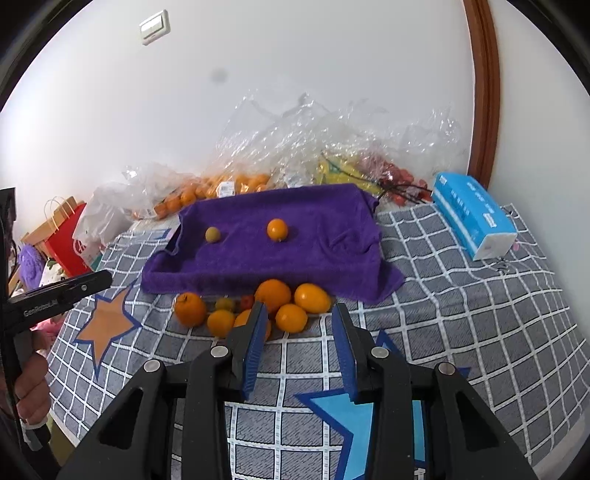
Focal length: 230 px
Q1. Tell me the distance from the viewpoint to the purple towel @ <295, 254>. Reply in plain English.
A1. 32.7 centimetres, roughly.

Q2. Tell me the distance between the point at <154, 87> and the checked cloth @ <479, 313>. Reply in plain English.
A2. Approximately 79.1 centimetres.

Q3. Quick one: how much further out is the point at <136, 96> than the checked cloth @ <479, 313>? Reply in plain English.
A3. About 19.5 centimetres further away.

